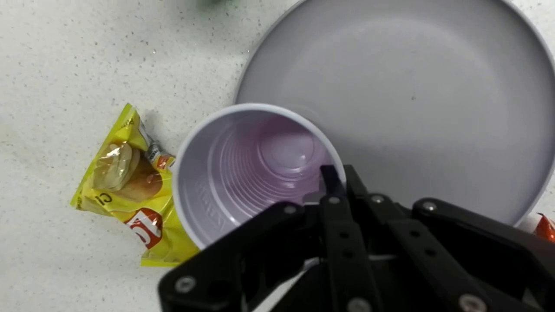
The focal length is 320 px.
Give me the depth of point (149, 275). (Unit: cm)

About 35.7 cm from the camera.

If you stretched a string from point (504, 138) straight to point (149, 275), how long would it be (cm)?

Approximately 37.7 cm.

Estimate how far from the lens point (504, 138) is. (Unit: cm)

About 26.2 cm.

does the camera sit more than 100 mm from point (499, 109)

yes

